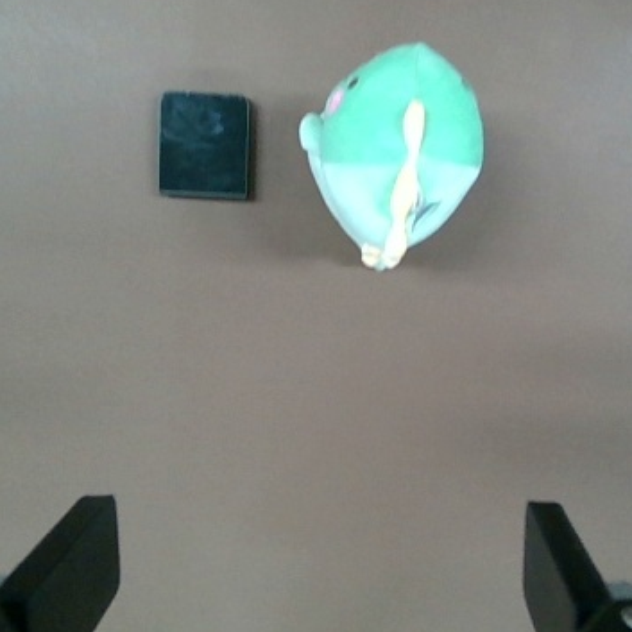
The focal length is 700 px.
The physical width of the green soft toy comes out to 12 cm.
